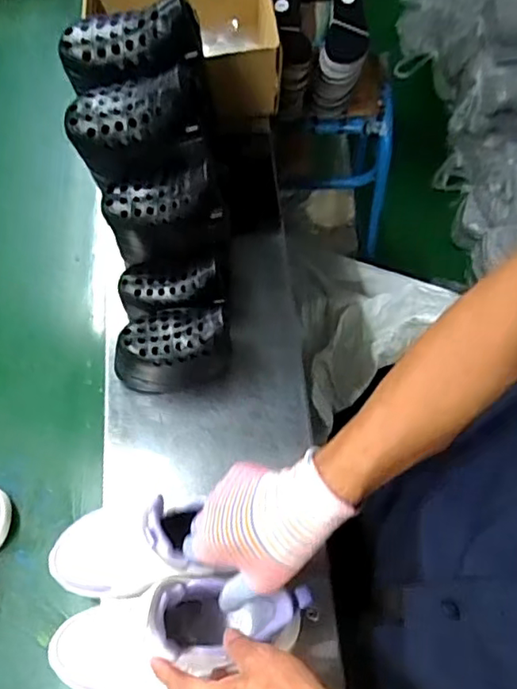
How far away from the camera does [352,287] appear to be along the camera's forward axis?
3.999 ft

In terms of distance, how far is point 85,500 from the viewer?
0.633m

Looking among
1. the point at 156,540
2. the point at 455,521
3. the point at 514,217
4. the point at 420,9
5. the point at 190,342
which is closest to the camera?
the point at 455,521

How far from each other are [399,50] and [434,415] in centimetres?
209.6

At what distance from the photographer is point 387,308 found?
1.125m

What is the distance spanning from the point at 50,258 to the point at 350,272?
0.620 m

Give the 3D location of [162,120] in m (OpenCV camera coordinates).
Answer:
(-0.104, -0.224, 0.649)

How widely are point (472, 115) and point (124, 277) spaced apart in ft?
4.581

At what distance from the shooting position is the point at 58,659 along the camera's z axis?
0.484 meters

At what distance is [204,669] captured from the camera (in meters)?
0.471

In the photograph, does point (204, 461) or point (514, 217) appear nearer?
point (204, 461)

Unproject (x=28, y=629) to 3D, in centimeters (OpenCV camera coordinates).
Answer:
(-24.2, 30.1, 55.7)

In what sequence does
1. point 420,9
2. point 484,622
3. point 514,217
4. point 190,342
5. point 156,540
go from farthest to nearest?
point 420,9 → point 514,217 → point 190,342 → point 156,540 → point 484,622

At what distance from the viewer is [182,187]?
0.642 m

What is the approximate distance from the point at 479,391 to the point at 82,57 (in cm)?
57.0

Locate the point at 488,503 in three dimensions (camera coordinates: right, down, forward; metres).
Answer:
(0.131, 0.095, 0.342)

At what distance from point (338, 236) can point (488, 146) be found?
0.544 metres

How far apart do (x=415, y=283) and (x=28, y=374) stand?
719mm

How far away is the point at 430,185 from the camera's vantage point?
190.8 centimetres

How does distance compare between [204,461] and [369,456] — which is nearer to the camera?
[369,456]

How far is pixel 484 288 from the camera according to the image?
391 millimetres

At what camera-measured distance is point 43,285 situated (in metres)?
0.801

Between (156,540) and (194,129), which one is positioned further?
(194,129)
